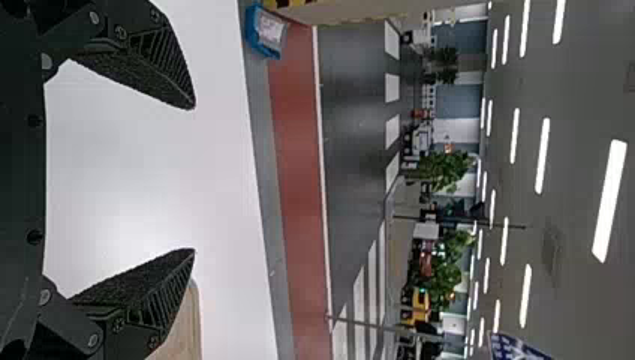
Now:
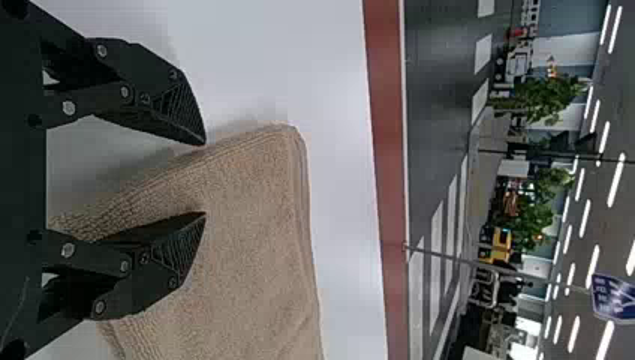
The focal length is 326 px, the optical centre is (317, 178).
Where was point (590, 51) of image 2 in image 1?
[476, 132]
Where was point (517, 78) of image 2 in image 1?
[422, 152]
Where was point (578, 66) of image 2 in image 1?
[468, 144]
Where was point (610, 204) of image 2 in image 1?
[502, 263]
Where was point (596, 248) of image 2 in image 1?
[498, 302]
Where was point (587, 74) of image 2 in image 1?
[475, 150]
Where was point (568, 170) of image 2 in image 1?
[470, 231]
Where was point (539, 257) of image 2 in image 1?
[455, 313]
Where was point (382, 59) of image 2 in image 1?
[301, 139]
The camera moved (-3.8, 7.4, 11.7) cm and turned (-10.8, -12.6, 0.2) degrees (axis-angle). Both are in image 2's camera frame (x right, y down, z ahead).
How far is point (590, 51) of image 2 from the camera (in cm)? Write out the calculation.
Same point in image 1: (476, 132)
Lens distortion: small
Corrected for the turn = (476, 132) rotated by (10.8, 12.6, -0.2) degrees = (589, 53)
Parallax in y = 53 - 51 = 2 px, too small to triangulate
Depth by eye ~ 1123.7 cm
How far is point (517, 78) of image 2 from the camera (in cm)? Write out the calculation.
Same point in image 1: (422, 152)
Lens distortion: small
Corrected for the turn = (422, 152) rotated by (10.8, 12.6, -0.2) degrees = (514, 81)
Parallax in x = 514 - 517 = -3 px, too small to triangulate
Depth by eye ~ 786.3 cm
